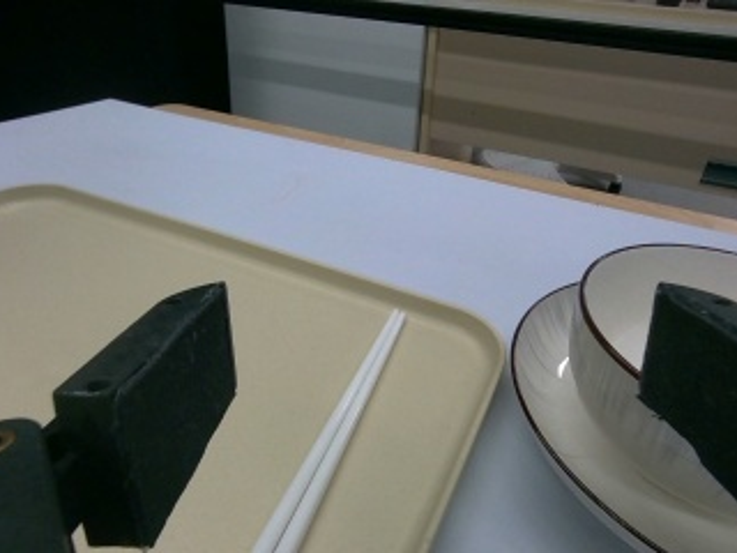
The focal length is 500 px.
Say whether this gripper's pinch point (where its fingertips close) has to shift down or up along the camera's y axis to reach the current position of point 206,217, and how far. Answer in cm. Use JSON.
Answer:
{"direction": "up", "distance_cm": 5.0}

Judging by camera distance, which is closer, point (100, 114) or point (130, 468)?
point (130, 468)

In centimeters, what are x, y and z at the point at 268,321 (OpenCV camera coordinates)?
(-5.3, 2.4, 27.1)

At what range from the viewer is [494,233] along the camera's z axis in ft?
1.214

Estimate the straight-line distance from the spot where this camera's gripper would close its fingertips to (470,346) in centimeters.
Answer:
15.3

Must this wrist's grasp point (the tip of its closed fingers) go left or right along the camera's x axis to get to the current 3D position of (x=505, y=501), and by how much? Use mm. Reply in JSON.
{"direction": "right", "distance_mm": 37}

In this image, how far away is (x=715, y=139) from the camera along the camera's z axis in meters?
1.155

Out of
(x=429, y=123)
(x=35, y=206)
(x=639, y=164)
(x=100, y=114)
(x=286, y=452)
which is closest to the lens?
(x=286, y=452)

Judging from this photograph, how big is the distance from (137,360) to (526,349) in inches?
7.19

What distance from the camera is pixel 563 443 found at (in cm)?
18.1

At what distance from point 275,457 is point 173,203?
0.863 feet

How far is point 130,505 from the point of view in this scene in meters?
0.065

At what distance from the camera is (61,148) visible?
49.5 cm

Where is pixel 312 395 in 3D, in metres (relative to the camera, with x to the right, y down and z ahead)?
(-0.025, 0.053, 0.225)

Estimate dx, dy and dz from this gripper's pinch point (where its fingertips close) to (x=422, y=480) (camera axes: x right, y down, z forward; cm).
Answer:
(0.6, 7.1, 7.8)

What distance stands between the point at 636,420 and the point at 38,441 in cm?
15.6

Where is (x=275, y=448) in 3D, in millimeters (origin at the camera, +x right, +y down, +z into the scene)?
(-37, 68, 201)

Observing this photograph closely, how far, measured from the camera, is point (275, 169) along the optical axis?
46.7 centimetres

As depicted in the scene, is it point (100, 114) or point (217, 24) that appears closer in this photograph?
point (100, 114)

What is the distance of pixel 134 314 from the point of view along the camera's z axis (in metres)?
0.272

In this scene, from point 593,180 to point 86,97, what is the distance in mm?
1331

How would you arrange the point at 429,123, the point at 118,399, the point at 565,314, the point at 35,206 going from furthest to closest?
the point at 429,123, the point at 35,206, the point at 565,314, the point at 118,399

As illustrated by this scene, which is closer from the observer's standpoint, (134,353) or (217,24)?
(134,353)

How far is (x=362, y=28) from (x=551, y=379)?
4.708 ft

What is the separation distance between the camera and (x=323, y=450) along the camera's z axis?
7.89 inches

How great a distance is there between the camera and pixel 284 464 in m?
0.195

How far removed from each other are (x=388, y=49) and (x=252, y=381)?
4.535 feet
